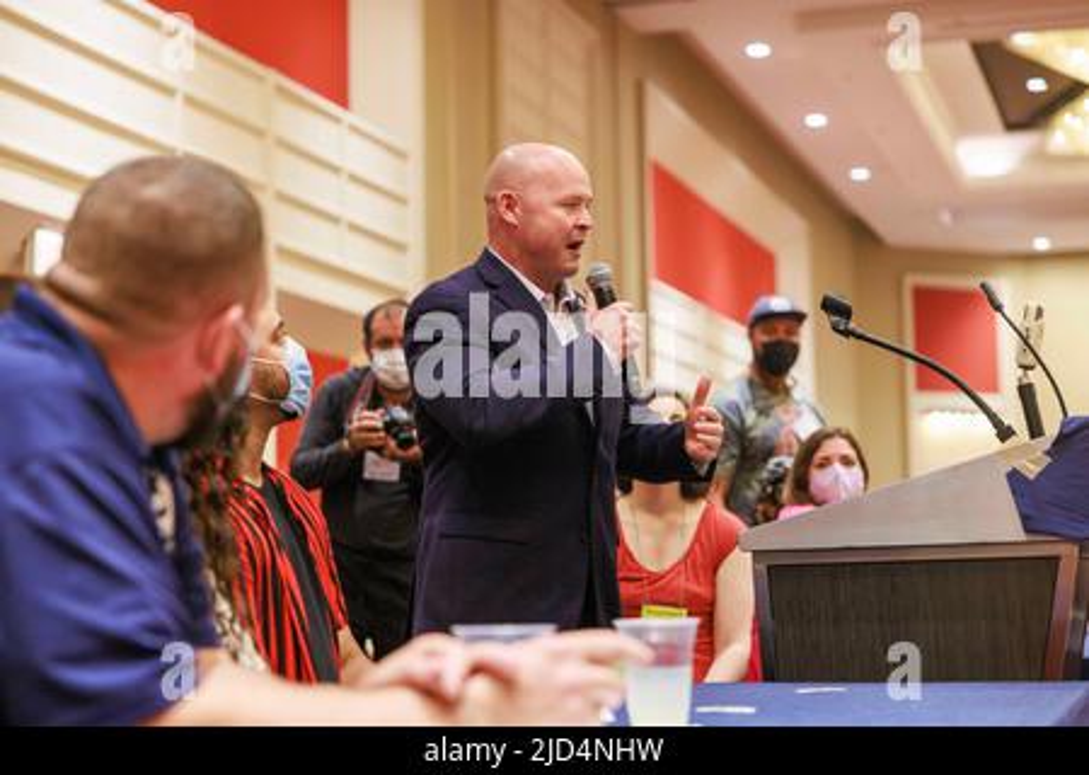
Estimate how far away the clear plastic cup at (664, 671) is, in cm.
134.6
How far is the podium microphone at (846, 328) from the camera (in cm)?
274.0
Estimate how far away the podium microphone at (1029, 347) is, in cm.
294.5
